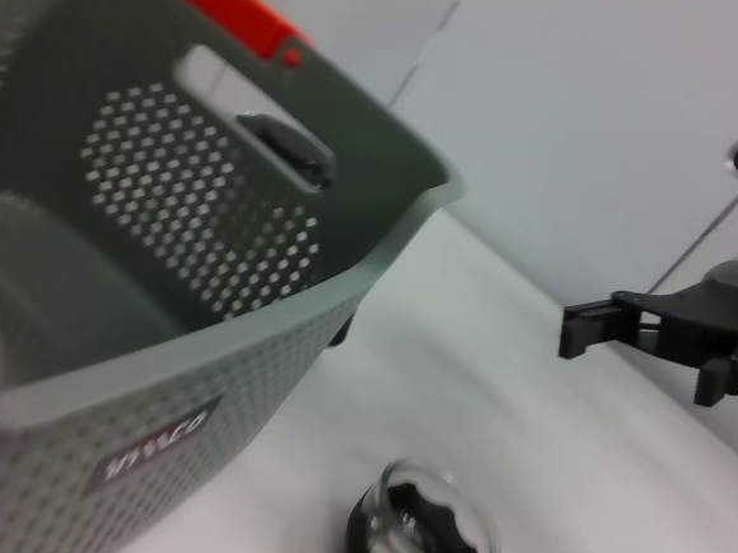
(1) Quick one: depth of the spot at (612,36)? (Unit: inches) Number only.
Solution: 33.9
(2) Which is nearest the camera out of the spot at (277,323) and the spot at (134,105)?
Solution: spot at (277,323)
(3) Based on this photo, what's the distance between the spot at (134,105) and the spot at (265,196)? (Unit: inches) Number only.
Solution: 3.8
(4) Tell me if the spot at (538,90) is beyond 20 in from the camera. Write 1 for yes and 0 for no.
Solution: 1
(5) What's the depth to the spot at (701,49)? (Unit: inches) Number only.
Solution: 32.6
(6) Give me the direct distance from the spot at (612,36) to the spot at (277,323). (Unit: inches) Number only.
Solution: 29.0
(7) distance from camera to the spot at (362,270)? (Unit: inches) Number only.
Solution: 12.1
(8) How much distance separates the camera from the spot at (265,196)? (Unit: inches) Number only.
Solution: 17.0
